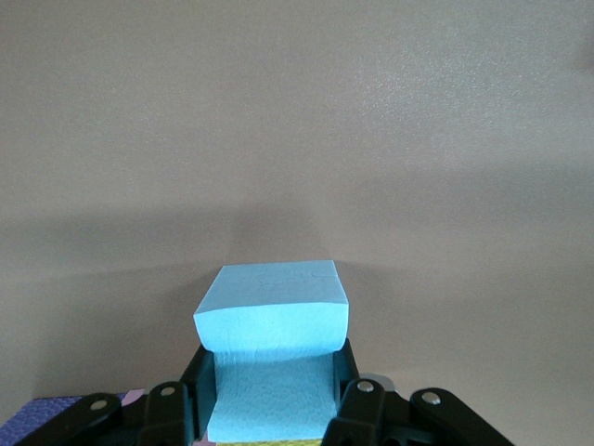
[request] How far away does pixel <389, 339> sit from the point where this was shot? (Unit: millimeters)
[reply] 203 mm
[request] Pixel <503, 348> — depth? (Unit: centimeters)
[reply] 20.4 cm
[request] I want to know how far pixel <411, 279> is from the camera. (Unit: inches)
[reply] 7.7 in
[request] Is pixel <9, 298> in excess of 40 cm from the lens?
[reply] no
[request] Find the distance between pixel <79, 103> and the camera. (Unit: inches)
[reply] 7.1 in
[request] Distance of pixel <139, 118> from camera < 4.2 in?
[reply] no
